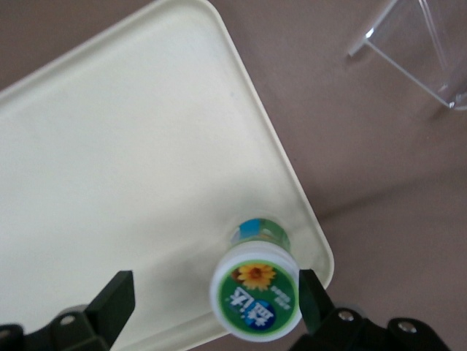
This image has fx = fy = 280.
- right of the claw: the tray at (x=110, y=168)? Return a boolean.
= false
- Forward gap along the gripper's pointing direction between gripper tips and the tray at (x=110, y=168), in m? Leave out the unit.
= 0.094
